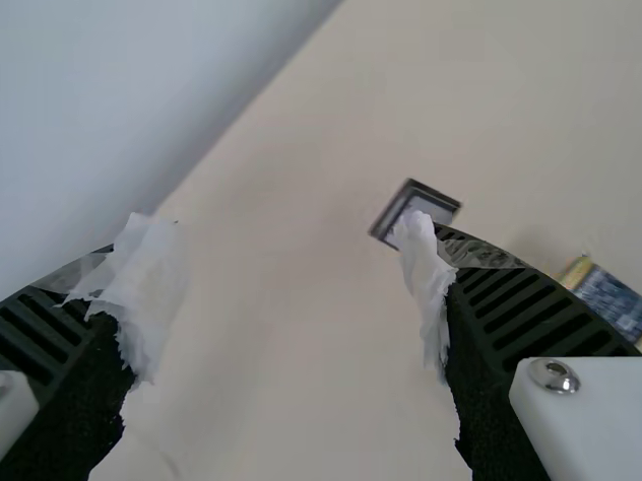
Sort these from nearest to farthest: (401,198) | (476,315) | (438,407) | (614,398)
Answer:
(614,398) < (476,315) < (438,407) < (401,198)

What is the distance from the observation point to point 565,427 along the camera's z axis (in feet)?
0.195

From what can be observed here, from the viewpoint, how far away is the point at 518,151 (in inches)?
12.93

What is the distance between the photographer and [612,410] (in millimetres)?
61

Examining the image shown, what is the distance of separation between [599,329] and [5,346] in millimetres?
121

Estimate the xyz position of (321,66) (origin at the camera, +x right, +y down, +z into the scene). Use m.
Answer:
(0.001, -0.188, 0.424)

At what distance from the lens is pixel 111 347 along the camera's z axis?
0.299 feet

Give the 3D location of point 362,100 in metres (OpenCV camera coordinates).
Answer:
(0.041, -0.139, 0.391)

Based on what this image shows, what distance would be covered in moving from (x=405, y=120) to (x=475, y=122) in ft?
0.204

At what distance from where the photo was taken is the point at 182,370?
1.054ft

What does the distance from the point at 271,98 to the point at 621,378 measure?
411 millimetres

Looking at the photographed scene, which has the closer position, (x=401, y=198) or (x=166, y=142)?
(x=401, y=198)

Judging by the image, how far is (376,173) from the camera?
0.354 m

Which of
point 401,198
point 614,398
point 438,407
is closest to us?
point 614,398

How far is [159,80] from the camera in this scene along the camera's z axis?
1.226 feet

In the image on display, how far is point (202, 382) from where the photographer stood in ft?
1.031

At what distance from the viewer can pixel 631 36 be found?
13.18 inches

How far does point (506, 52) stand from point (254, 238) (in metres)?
0.292

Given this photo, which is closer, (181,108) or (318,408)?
(318,408)

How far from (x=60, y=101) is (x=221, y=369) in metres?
0.255

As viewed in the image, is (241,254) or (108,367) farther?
(241,254)

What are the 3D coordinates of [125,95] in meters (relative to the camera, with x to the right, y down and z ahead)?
(-0.178, -0.132, 0.357)
